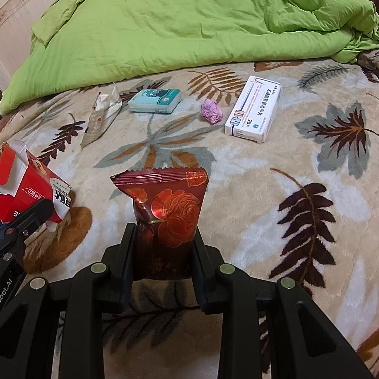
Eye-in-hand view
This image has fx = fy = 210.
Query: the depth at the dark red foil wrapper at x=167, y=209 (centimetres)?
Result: ~9.1 centimetres
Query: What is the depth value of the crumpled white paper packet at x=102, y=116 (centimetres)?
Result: ~31.4 centimetres
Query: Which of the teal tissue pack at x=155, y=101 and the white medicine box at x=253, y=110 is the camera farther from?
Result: The teal tissue pack
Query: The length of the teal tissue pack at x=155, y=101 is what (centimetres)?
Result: ~8.3 centimetres
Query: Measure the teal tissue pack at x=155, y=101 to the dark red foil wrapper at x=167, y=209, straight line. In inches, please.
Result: ~9.7 inches
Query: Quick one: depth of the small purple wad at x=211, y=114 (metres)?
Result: ~0.255 metres
